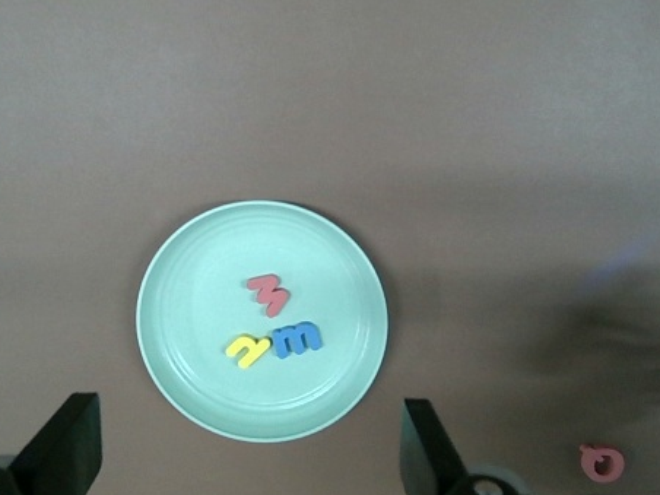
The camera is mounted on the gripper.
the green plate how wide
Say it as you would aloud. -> twenty centimetres
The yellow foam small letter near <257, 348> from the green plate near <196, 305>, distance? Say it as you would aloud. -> six centimetres
